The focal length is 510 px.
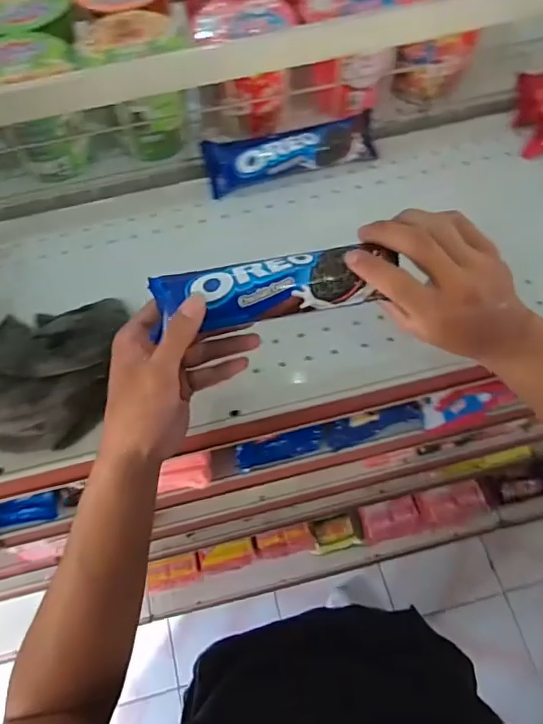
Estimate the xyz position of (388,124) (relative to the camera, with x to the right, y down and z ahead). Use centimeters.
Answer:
(13.7, -28.0, 60.9)

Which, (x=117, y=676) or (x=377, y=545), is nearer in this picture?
(x=117, y=676)

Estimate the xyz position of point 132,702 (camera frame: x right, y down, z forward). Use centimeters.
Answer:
(-34.1, 83.4, 121.8)

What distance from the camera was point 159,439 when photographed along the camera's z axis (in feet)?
1.174

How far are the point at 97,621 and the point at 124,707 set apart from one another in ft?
3.542

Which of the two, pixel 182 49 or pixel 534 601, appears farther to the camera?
pixel 534 601

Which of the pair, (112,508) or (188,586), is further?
(188,586)

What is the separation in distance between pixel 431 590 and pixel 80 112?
4.447ft

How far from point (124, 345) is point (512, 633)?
1389 millimetres

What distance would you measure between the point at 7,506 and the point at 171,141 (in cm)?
46.2

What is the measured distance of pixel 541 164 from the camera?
0.569m

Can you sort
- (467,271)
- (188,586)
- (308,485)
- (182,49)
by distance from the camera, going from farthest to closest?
(188,586)
(308,485)
(182,49)
(467,271)

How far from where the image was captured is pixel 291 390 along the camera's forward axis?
478 millimetres

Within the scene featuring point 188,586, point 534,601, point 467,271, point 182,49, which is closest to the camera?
point 467,271

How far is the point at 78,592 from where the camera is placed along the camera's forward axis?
363 millimetres

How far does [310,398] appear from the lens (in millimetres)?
479

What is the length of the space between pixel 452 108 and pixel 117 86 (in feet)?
1.280

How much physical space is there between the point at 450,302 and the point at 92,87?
418mm

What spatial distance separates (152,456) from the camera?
361mm

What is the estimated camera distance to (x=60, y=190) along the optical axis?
1.943ft

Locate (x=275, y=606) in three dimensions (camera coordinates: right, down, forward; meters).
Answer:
(0.010, 0.652, 1.340)

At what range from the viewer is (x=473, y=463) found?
102.8 cm

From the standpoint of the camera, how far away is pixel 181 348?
1.116 feet
